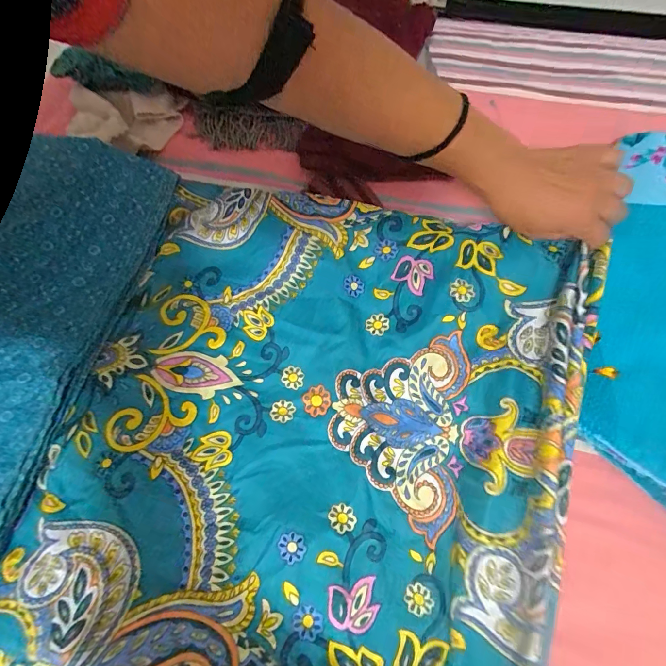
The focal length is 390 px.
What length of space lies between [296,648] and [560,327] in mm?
353

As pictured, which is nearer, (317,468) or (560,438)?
(560,438)

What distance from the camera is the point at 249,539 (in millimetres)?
355

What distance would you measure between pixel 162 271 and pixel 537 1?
1480 millimetres

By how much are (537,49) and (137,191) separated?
65.3 cm

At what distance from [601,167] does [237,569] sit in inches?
18.38

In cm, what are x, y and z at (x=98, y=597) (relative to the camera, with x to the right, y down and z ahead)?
(-20.2, 22.8, 33.5)

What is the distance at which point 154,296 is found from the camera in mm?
470

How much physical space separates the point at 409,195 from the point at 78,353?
45.2 cm

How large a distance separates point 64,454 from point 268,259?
297 millimetres

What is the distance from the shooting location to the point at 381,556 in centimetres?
34.5

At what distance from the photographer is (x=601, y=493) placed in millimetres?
381

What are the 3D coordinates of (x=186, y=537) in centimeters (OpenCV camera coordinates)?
(-13.7, 19.0, 36.1)

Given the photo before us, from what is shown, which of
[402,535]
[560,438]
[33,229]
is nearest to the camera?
[560,438]

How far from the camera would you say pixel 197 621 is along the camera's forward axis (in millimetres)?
330

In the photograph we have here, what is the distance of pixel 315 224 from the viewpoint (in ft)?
1.487

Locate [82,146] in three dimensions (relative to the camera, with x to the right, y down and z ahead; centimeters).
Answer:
(-30.9, -23.0, 47.8)

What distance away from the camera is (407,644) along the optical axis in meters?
0.327

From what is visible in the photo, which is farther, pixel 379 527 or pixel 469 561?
pixel 379 527

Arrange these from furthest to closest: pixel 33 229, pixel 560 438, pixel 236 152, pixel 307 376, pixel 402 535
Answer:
pixel 236 152
pixel 33 229
pixel 307 376
pixel 402 535
pixel 560 438

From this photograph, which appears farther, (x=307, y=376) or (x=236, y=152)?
(x=236, y=152)

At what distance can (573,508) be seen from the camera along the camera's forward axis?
0.375m

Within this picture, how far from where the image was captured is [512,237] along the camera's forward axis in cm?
41.3
